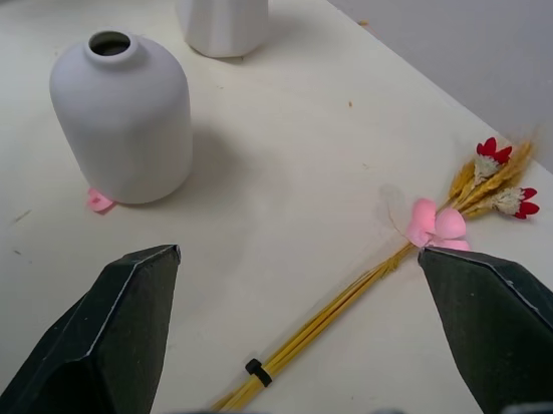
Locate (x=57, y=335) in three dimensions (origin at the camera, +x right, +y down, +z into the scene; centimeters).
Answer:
(-3.4, 2.0, 6.0)

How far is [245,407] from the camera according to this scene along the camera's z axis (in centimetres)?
20.2

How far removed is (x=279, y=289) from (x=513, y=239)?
0.596ft

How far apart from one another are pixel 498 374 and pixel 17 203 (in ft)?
0.845

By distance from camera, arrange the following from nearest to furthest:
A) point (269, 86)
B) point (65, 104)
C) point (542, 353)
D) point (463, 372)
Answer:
point (542, 353)
point (463, 372)
point (65, 104)
point (269, 86)

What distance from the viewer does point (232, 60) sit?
1.104 ft

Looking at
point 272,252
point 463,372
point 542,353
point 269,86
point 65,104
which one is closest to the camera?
point 542,353

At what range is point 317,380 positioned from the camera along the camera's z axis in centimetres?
21.6

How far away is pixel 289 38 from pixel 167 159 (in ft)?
0.673

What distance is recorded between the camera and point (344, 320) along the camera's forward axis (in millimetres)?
237

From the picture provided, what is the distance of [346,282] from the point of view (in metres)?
0.250

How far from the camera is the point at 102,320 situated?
62 mm

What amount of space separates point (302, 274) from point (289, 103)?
0.481 feet

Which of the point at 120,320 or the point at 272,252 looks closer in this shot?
the point at 120,320

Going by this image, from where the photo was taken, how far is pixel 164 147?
21.4cm

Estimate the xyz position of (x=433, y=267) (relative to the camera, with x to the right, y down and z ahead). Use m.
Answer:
(0.039, 0.015, 0.100)

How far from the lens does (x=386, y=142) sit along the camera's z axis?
0.319m

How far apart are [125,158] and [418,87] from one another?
0.270m

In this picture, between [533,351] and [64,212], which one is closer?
[533,351]

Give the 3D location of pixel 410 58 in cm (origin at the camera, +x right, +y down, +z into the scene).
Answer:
(12.8, -14.2, 38.2)

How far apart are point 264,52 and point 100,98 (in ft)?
0.651

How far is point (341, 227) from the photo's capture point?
271mm

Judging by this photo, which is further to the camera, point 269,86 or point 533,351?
point 269,86
